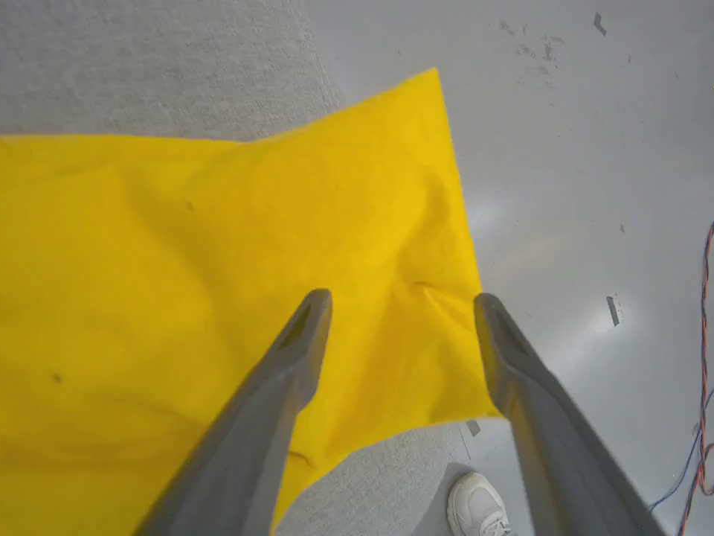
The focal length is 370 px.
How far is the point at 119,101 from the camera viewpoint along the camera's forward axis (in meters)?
0.151

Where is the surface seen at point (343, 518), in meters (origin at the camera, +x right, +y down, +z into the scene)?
(-0.007, 0.129, 0.189)

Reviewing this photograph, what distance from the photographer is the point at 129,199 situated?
144 millimetres

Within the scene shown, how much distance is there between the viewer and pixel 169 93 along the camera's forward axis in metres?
0.160

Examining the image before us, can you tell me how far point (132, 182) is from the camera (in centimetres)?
14.4

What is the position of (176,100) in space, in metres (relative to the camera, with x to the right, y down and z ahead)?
(-0.077, -0.072, 0.161)

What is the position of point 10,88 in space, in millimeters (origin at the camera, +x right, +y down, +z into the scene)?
(-124, -64, 134)

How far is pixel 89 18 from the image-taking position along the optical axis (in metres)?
0.145

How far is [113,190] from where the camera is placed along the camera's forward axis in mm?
142

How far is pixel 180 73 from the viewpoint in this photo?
163mm

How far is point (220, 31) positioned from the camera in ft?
0.567

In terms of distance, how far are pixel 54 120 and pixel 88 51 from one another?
0.103 feet

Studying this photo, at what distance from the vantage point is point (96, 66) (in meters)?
0.148
